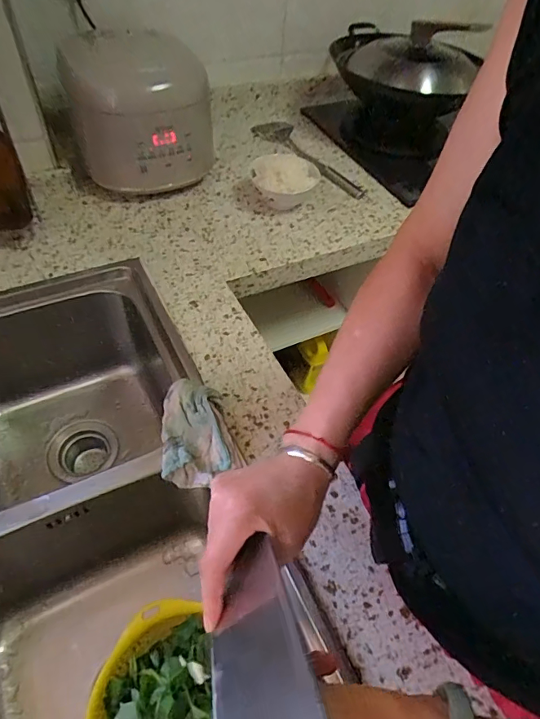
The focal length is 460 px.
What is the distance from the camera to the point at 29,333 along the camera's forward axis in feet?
2.316

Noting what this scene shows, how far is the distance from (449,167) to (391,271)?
0.093 m

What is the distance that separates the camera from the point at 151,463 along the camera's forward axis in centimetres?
54.4

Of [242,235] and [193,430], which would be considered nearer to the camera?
[193,430]

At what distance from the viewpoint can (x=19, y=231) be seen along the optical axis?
0.733 meters

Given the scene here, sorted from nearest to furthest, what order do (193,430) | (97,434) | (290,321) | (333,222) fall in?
(193,430) < (97,434) < (333,222) < (290,321)

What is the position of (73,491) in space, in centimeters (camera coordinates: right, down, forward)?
(-22.2, 14.8, 51.5)

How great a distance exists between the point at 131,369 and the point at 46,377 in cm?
13.8

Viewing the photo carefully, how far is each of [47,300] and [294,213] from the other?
457 mm

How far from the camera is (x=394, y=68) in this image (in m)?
0.955

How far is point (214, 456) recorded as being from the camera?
0.526m

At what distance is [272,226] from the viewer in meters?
0.837

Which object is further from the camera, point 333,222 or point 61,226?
point 333,222

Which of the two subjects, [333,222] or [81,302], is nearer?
[81,302]

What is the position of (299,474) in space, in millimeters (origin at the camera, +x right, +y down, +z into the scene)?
(23, 88, 347)

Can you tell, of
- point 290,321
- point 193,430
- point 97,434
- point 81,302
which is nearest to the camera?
point 193,430

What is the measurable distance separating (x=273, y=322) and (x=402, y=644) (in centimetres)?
73.1

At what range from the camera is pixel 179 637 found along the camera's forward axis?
53.9cm

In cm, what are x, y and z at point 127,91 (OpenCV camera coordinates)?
(-22.5, -42.3, 72.3)

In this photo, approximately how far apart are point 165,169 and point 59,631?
2.380 ft

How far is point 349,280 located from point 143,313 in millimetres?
577

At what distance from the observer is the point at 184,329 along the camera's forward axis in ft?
2.176

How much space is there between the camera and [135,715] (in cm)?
44.2
